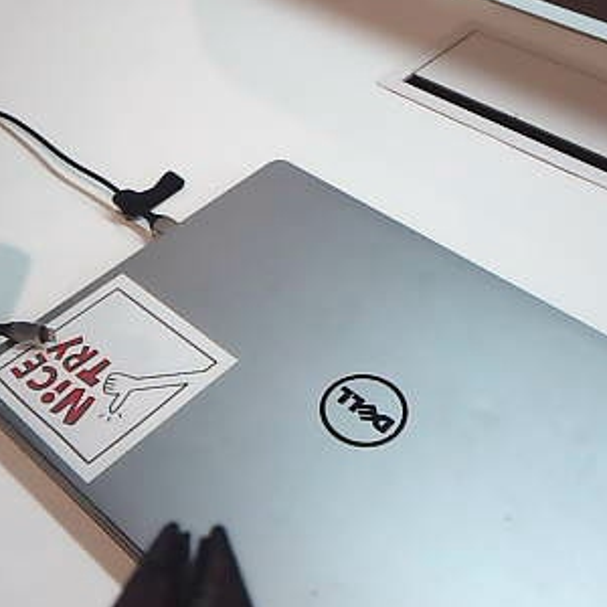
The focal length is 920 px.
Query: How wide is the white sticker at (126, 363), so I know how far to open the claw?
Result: Approximately 8.9 cm.
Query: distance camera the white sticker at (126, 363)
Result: Looks like 44.9 cm.
